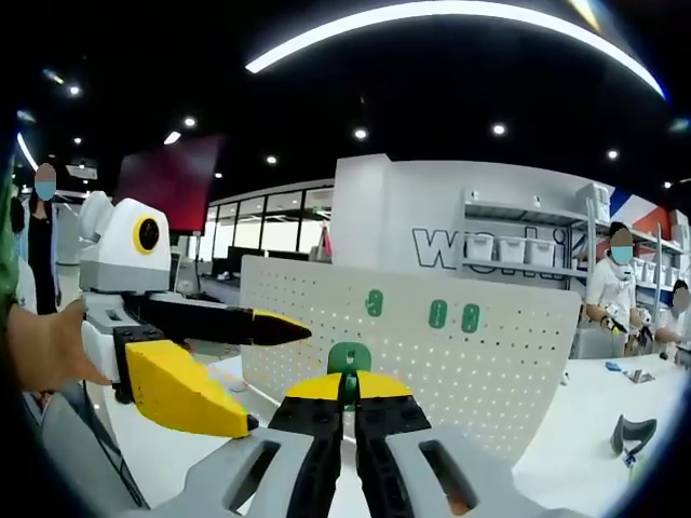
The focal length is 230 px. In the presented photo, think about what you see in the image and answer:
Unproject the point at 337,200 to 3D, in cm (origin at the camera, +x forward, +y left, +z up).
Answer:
(294.2, 15.1, 89.1)

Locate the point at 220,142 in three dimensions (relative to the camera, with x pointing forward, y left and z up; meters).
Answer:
(0.576, 0.416, 0.404)

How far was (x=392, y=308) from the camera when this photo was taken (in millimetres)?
359

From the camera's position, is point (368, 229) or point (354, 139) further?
point (354, 139)

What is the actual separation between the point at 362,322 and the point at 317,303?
9.6 cm

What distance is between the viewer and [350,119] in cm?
272.3

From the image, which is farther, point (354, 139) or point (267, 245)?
point (267, 245)

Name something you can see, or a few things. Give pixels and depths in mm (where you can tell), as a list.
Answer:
- white pegboard (432, 356): 324 mm
- green hook (349, 358)

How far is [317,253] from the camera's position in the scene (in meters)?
2.87

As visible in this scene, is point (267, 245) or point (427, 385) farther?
point (267, 245)

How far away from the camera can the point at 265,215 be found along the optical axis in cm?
459.1

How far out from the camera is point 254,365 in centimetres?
52.9

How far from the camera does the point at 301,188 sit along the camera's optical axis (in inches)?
162.78

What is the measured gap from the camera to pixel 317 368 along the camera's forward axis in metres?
0.43

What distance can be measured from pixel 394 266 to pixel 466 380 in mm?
2568

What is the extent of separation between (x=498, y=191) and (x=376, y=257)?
175.2 centimetres

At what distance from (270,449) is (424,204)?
290.2 cm

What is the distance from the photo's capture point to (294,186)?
4218mm
